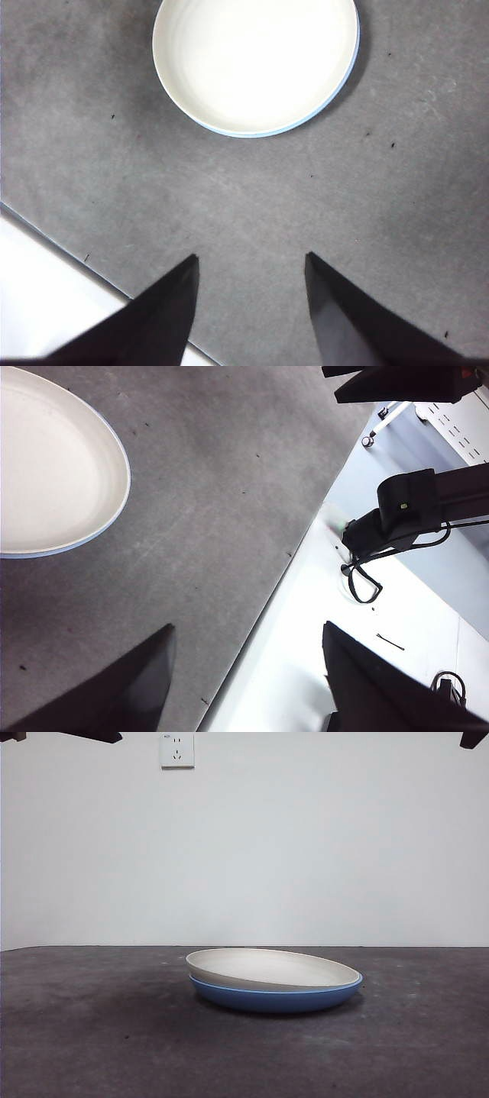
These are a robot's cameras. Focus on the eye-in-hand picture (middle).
(1) What two moves in the plane normal to the approach direction would put the TCP in line with the white plate at (53, 466)? Answer in a sentence.
Solution: 192 millimetres to the left and 28 millimetres up should do it.
(2) which way to nudge the arm for the blue plate at (108, 522), left or right
Tell me briefly.
Solution: That's left.
(3) Would moving the gripper 80 millimetres in its pointing direction leave it still before the blue plate at (108, 522)?
Solution: Yes
